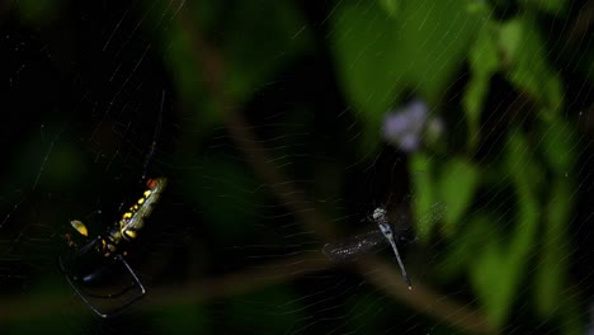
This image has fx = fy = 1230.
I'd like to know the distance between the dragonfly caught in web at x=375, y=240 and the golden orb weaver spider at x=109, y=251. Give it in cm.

12.8 cm

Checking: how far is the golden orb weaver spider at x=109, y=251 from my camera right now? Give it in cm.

58.5 cm

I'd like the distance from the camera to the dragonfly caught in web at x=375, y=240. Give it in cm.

59.7 cm

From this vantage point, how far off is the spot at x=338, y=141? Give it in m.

0.539 m

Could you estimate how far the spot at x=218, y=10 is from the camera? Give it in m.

0.531 m

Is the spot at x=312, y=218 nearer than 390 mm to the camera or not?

No

